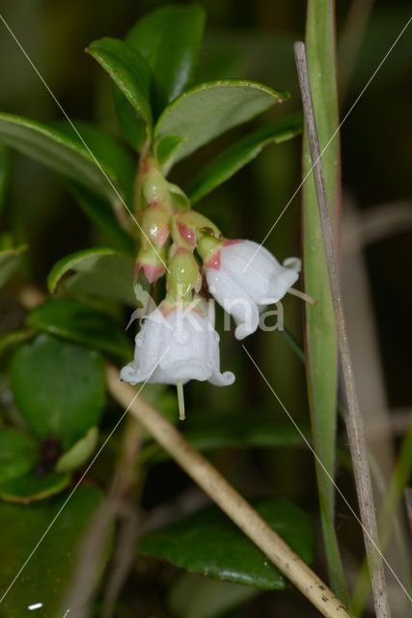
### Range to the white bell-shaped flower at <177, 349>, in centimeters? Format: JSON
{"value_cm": 9.8}

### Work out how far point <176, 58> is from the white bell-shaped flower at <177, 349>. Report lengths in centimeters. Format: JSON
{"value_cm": 2.8}

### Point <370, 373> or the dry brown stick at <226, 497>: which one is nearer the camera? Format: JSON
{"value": "dry brown stick at <226, 497>"}

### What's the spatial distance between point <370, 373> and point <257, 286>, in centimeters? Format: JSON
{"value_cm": 4.4}

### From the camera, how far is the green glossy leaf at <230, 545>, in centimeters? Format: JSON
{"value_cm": 10.7}

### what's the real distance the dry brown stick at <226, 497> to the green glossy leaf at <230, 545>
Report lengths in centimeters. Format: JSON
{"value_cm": 0.4}

